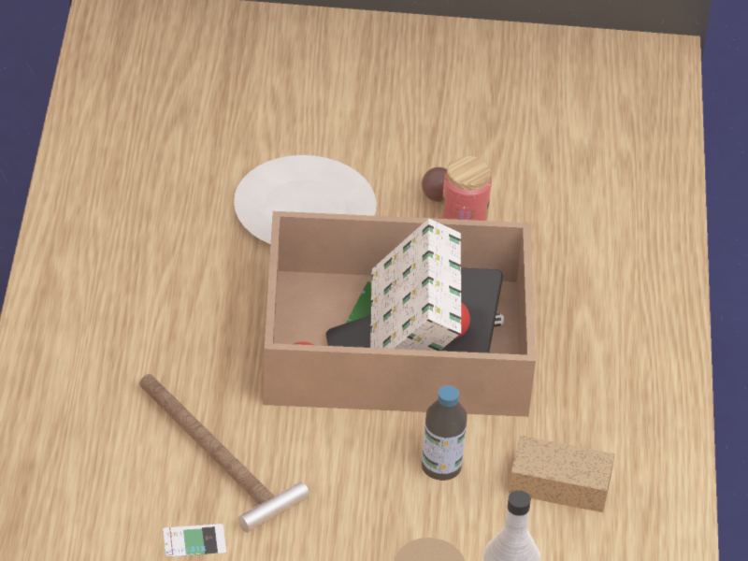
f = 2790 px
1. At what distance from the camera does pixel <488, 207> appear?
4.43 m
2. From where this photo was taken, how far away is pixel <257, 178>?
4.53 m
3. Tell me the distance from the viewpoint to the plate located at <300, 191>.
4.52 m
4. Estimate how far the plate located at <300, 191> lies from the ball located at <434, 183> in the physical scene.
0.22 m
5. Range to the ball located at <434, 183>?
4.49 m
6. how far away is the box located at <562, 473> from the camera in this shot
4.05 m
7. Depth-wise, pixel <507, 324> or pixel <510, 537>: which comes first?
pixel <510, 537>
